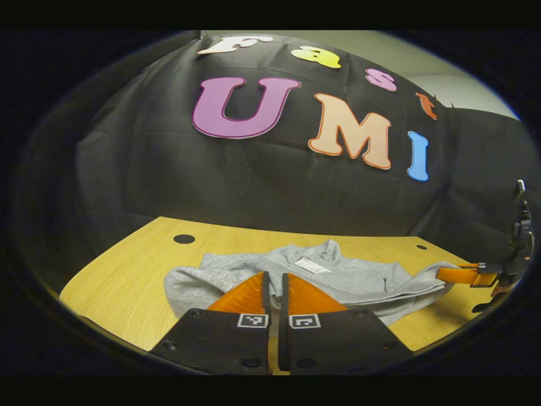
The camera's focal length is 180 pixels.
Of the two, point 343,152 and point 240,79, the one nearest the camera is point 240,79.
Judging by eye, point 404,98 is 0.467m from the camera.
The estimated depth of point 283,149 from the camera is 0.471m.
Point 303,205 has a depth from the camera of 0.536m.
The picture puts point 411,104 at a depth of 0.478m.
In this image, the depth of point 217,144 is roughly 0.447m.
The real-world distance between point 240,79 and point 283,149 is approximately 0.272m.
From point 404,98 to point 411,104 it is 0.053m.
